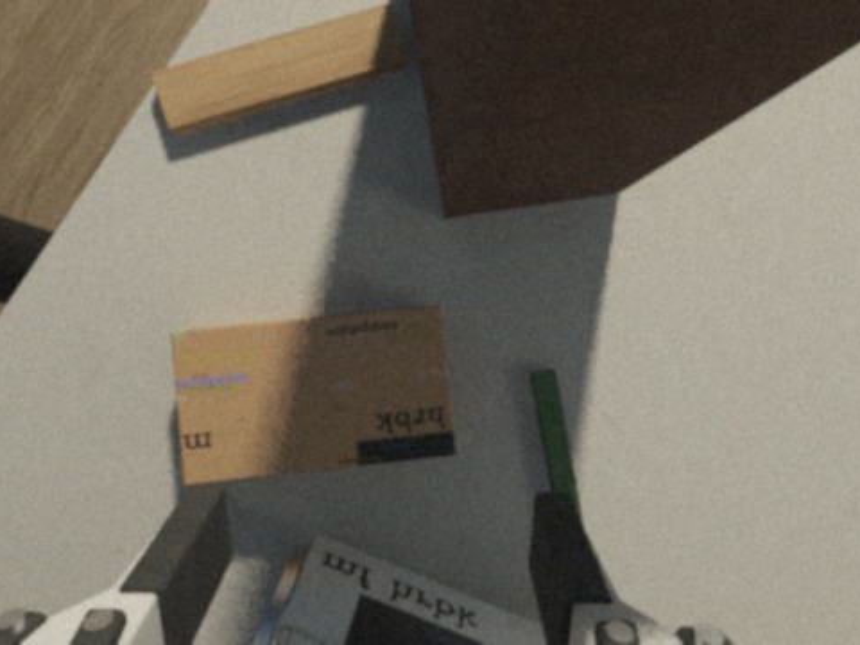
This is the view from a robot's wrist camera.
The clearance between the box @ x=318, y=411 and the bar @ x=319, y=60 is 8 cm.
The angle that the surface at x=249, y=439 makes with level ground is 0°.
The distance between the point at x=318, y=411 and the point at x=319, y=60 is 14 cm.
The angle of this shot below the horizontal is 86°.
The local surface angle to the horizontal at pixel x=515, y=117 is 90°.
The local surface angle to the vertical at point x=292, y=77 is 90°.
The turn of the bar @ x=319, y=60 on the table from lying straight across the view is 18°.
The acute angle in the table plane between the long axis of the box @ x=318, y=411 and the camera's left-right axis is 6°.
